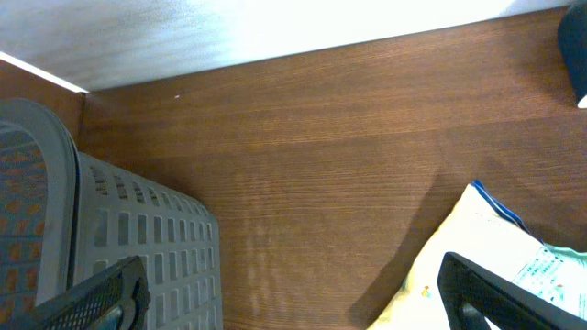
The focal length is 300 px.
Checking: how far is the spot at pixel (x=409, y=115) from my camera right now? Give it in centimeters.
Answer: 41.5 cm
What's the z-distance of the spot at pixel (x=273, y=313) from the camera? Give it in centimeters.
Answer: 40.6 cm
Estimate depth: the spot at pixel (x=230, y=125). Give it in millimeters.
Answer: 486 mm
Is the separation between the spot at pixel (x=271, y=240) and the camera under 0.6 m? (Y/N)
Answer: Y
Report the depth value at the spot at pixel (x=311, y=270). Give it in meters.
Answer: 0.405 m
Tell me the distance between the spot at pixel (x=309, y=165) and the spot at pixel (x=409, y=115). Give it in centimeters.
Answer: 15.6 cm
